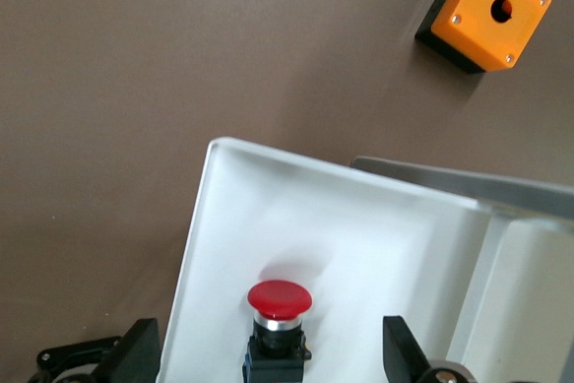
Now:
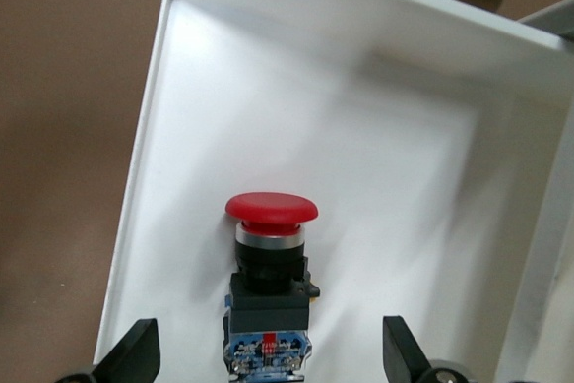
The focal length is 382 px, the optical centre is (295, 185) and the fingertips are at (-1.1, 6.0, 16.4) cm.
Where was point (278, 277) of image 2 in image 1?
[282, 347]
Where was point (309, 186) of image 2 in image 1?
[307, 276]
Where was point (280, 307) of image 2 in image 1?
[283, 367]
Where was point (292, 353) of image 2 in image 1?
out of view
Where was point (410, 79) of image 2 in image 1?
[383, 199]
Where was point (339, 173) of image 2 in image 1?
[329, 266]
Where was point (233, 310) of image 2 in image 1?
[251, 369]
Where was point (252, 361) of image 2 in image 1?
out of view
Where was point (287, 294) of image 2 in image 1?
[289, 358]
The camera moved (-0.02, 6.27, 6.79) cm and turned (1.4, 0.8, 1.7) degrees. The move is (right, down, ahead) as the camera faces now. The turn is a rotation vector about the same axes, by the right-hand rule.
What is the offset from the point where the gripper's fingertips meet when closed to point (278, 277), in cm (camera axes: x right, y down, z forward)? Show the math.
Same point in image 1: (282, 347)
Lens distortion: small
Corrected for the turn = (282, 347) rotated by (-1.4, -0.8, -1.7) degrees = (281, 359)
Disparity in y = 359 - 277 = 82 px
Pixels from centre = 359 - 185 = 174 px
Depth = (focal length · move down - pixels from centre · move ahead) / disparity = (382 · 6.27 - 174 · 6.79) / 82 = (2395.14 - 1181.46) / 82 = 1213.68 / 82 = 14.8 cm
Right of the camera = (x - centre x) · depth / focal length = (278 - 295) · 14.8 / 382 = -0.7 cm
Down from the camera = (y - centre y) · depth / focal length = (277 - 185) · 14.8 / 382 = 3.6 cm
From the fingertips = (right, down, depth) - fingertips = (-0.7, 3.6, 14.8) - (-1.1, 6.0, 16.4) = (0.4, -2.4, -1.6) cm
Between the fingers? no
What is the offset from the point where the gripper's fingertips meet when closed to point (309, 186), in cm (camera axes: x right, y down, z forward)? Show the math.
Same point in image 1: (307, 276)
Lens distortion: small
Corrected for the turn = (307, 276) rotated by (-1.4, -0.8, -1.7) degrees = (305, 286)
Disparity in y = 286 - 186 = 100 px
Pixels from centre = 286 - 185 = 101 px
Depth = (focal length · move down - pixels from centre · move ahead) / disparity = (382 · 6.27 - 101 · 6.79) / 100 = (2395.14 - 685.79) / 100 = 1709.35 / 100 = 17.1 cm
Right of the camera = (x - centre x) · depth / focal length = (309 - 295) · 17.1 / 382 = 0.6 cm
Down from the camera = (y - centre y) · depth / focal length = (186 - 185) · 17.1 / 382 = 0.0 cm
From the fingertips = (right, down, depth) - fingertips = (0.6, 0.0, 17.1) - (-1.1, 6.0, 16.4) = (1.7, -6.0, 0.7) cm
Between the fingers? no
